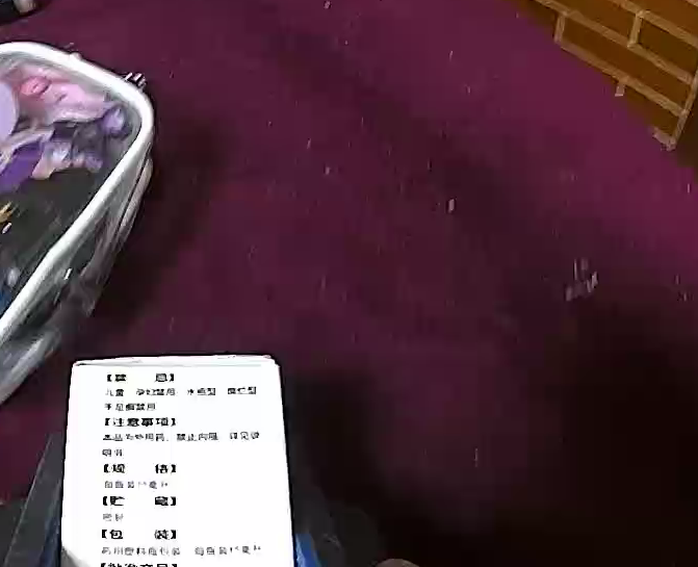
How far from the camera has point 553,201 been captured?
162mm

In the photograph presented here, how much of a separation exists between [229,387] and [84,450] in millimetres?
27

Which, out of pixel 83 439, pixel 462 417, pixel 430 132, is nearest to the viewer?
pixel 83 439

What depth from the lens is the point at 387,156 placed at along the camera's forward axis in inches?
6.73

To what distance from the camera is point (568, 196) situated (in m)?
0.162

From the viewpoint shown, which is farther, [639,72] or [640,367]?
[639,72]

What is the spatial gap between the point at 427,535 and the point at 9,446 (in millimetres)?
96

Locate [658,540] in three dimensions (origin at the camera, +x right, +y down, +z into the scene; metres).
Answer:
(0.070, 0.052, 0.118)

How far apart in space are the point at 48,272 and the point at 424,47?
0.132 meters

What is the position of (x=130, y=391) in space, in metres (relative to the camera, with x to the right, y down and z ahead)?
(-0.036, 0.019, 0.102)

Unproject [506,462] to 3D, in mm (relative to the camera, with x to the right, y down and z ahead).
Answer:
(34, 36, 129)

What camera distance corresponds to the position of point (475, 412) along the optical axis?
134 mm

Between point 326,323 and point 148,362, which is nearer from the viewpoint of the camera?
point 148,362

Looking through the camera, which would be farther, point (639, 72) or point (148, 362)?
point (639, 72)

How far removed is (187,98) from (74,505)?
137 millimetres

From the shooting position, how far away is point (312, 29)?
0.199 metres

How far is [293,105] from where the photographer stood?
183 mm

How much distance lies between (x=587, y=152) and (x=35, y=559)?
0.164 metres

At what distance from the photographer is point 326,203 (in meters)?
0.164

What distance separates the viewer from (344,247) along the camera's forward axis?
0.157 m

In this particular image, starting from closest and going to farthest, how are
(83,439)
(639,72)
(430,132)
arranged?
(83,439) → (430,132) → (639,72)

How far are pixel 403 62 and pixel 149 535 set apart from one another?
0.154 metres

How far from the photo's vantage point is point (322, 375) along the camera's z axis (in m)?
0.140
